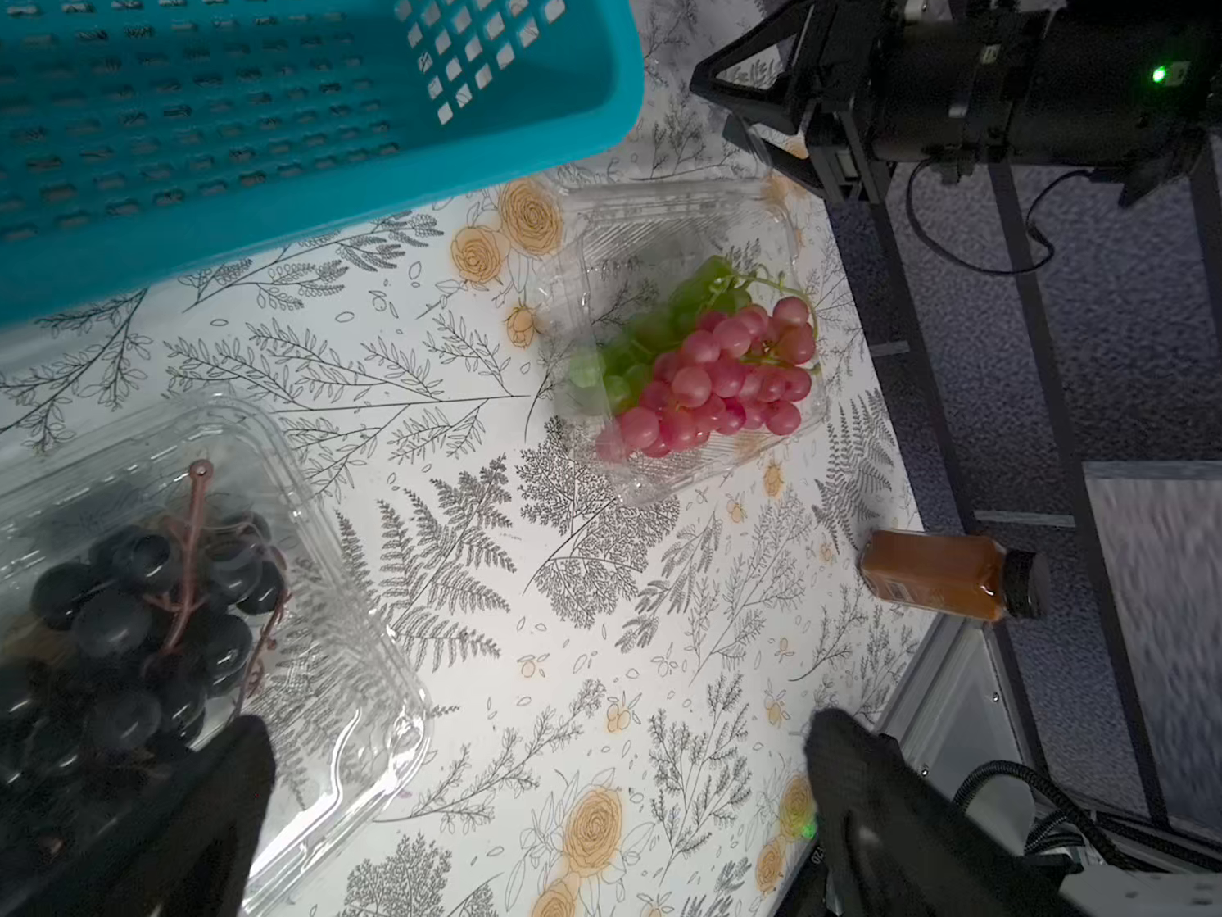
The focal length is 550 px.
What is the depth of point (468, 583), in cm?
26.2
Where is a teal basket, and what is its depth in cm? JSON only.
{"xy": [41, 120], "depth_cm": 18.5}
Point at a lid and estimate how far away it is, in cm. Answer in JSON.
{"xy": [1024, 577], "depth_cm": 36.1}
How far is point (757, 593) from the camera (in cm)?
37.4
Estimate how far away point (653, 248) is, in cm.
34.0
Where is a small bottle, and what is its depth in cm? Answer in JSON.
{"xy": [958, 574], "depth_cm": 38.6}
